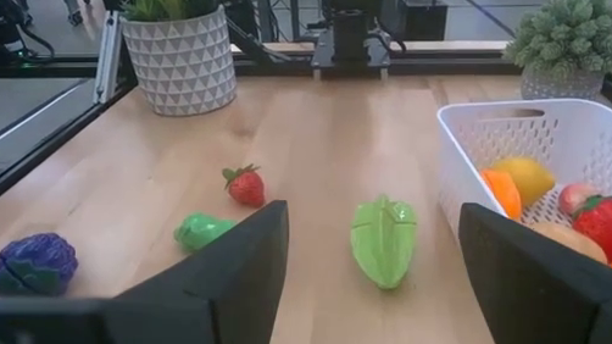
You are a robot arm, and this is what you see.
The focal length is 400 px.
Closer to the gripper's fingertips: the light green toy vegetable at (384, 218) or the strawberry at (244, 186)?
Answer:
the light green toy vegetable
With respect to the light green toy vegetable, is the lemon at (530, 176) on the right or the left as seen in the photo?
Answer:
right
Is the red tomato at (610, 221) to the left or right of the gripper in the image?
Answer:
right
